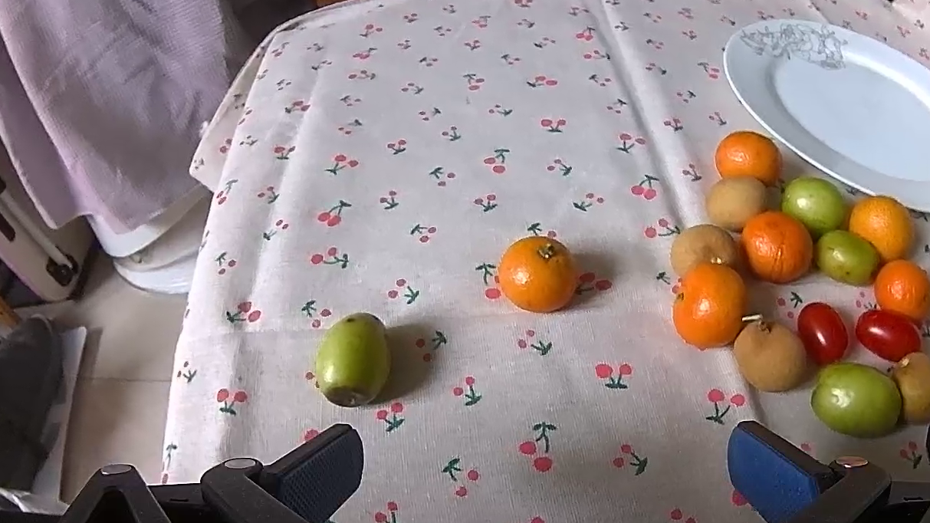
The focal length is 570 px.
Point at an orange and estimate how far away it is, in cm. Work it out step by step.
Location: (535, 274)
Endpoints: (497, 274), (576, 274)
Size in pixels = 576 - 497 = 79 px
Real size: about 3.1 cm
Depth = focal length * real size / size in pixels = 570 * 3.1 / 79 = 22.4 cm
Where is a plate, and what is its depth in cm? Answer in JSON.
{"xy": [862, 112], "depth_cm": 31.9}
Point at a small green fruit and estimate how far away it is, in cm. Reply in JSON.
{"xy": [846, 257], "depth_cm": 22.9}
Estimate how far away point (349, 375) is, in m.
0.190
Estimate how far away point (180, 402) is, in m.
0.200
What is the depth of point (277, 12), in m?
0.506
